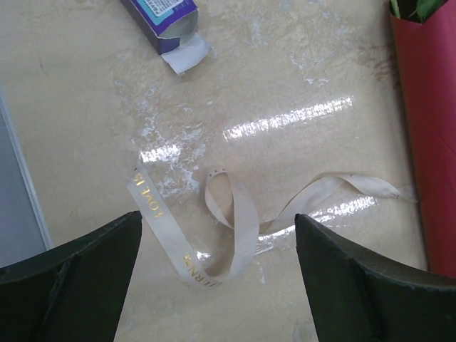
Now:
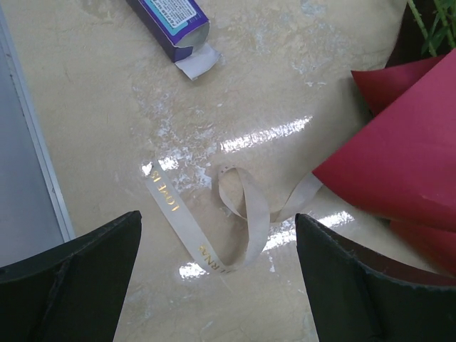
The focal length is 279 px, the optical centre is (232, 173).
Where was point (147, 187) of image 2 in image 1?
[130, 190]
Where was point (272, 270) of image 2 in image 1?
[262, 281]
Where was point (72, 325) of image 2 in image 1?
on the gripper
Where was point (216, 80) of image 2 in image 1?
[206, 75]
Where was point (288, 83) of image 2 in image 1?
[286, 80]
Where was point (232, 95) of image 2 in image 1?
[224, 92]
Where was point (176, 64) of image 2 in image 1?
[162, 56]
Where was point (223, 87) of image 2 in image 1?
[214, 83]
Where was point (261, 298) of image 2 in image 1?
[249, 310]
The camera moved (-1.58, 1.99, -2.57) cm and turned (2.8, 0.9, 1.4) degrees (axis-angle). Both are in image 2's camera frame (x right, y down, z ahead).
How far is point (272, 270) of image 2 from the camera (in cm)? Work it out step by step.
In image 1: (262, 281)
Lens distortion: small
With the camera's turn undone = (262, 281) rotated by (-2.8, -0.9, -1.4) degrees = (261, 296)
Shift in y = 296 - 270 = 26 px
Pixels from centre = 296 - 173 = 123 px
Depth = (focal length × move down - pixels from centre × move ahead) / shift = (279 × 1.99 - 123 × (-2.57)) / 26 = (555.21 - (-316.11)) / 26 = 871.32 / 26 = 33.5 cm
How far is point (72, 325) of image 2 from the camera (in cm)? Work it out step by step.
In image 1: it moves with the camera, so can't triangulate
Estimated depth ≈ 8.4 cm
